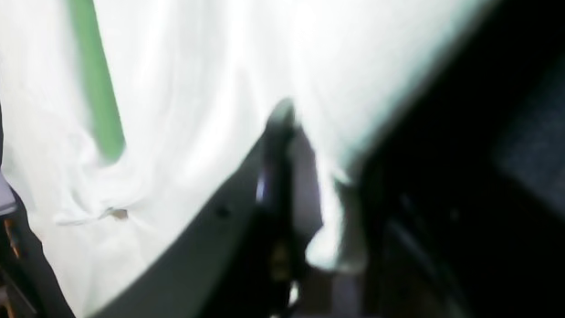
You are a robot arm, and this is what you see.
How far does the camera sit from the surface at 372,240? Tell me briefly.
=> Estimated at 9.1 centimetres.
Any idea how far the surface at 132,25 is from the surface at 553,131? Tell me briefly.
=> Best guess: 14.7 centimetres.
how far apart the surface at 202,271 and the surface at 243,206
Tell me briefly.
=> roughly 1.6 centimetres
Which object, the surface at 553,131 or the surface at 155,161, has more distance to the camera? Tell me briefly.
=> I'd go with the surface at 155,161.
